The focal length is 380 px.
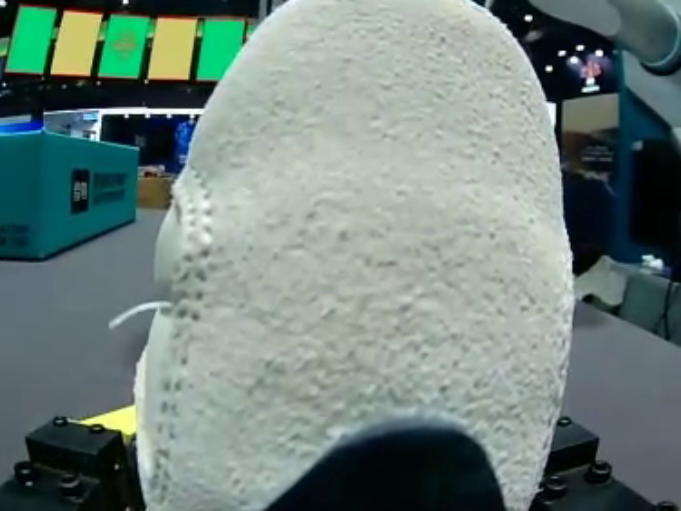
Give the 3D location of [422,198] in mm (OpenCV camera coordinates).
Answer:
(11, -7, 49)

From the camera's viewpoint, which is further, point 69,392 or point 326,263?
point 69,392

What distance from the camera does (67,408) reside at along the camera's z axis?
0.122 m

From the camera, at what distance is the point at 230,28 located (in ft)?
14.533

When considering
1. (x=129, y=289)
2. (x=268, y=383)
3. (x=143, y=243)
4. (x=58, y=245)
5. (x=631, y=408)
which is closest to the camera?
(x=268, y=383)

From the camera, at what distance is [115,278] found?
30.8 cm

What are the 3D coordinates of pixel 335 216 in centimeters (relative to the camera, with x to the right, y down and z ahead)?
(-0.1, -0.5, 4.8)

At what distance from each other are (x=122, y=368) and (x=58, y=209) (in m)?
0.307

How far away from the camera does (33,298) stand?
227 millimetres

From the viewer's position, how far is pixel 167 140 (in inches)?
174.21

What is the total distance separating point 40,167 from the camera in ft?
0.999

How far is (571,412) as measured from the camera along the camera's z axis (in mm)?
161

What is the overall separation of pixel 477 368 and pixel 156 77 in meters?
5.400

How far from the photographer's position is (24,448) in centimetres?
9.0

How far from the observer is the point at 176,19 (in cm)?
416.8

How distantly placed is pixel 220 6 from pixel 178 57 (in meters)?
0.958

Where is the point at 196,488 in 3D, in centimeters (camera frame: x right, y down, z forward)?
(-2.0, 3.2, 4.3)

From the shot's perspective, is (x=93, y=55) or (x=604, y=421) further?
(x=93, y=55)

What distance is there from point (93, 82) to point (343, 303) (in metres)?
5.689

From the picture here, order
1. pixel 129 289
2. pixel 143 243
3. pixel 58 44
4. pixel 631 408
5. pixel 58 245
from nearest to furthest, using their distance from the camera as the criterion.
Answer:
pixel 631 408
pixel 129 289
pixel 58 245
pixel 143 243
pixel 58 44

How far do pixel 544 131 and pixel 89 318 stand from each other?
265 millimetres

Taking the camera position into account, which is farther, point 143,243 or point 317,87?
point 143,243

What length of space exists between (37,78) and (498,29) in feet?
20.199
